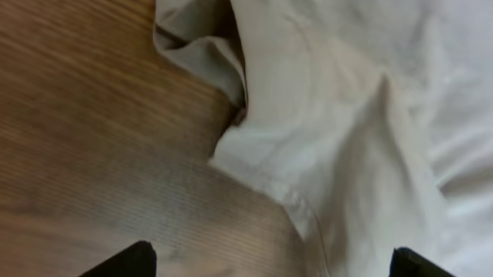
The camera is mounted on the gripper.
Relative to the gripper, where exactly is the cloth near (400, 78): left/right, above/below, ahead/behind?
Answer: About 79 mm to the right, 29 mm up and 121 mm forward.
